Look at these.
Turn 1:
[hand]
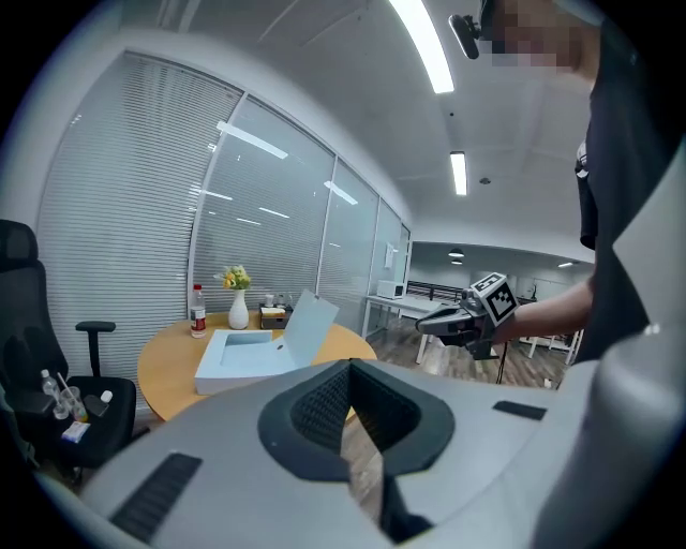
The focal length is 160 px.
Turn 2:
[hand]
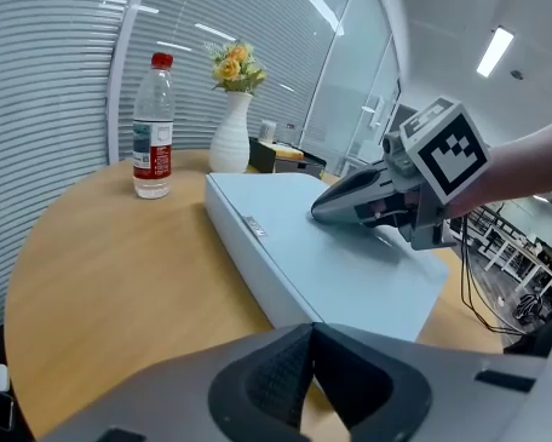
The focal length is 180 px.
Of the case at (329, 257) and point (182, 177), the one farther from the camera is point (182, 177).
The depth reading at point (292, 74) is 3 feet.
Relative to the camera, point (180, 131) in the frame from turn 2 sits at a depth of 2 feet.
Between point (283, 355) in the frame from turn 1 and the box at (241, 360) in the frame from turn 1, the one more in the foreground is the box at (241, 360) in the frame from turn 1.
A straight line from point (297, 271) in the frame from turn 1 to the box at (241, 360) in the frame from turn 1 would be 3 feet long.
